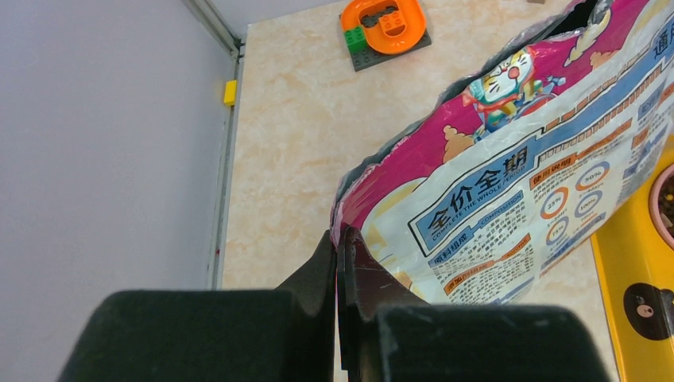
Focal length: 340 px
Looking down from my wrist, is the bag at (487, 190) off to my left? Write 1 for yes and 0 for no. 0
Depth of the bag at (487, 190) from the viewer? 17 centimeters.
